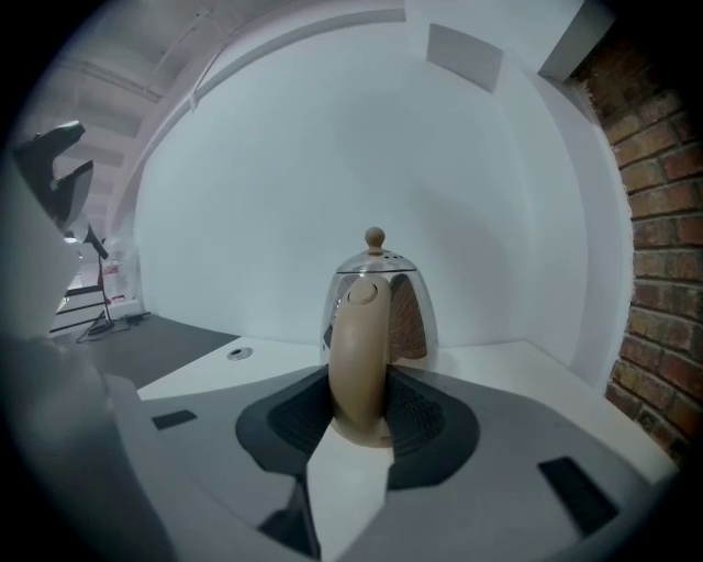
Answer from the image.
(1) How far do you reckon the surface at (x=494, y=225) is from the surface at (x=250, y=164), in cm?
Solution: Approx. 66.5 cm.
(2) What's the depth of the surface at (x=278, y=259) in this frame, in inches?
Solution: Approx. 15.6 in.
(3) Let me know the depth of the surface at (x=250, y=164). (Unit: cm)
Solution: Approx. 39.6 cm.
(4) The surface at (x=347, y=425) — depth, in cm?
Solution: Approx. 8.7 cm.
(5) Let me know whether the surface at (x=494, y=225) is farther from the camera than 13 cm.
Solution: Yes.
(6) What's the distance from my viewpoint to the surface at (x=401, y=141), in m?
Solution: Approx. 0.300 m.
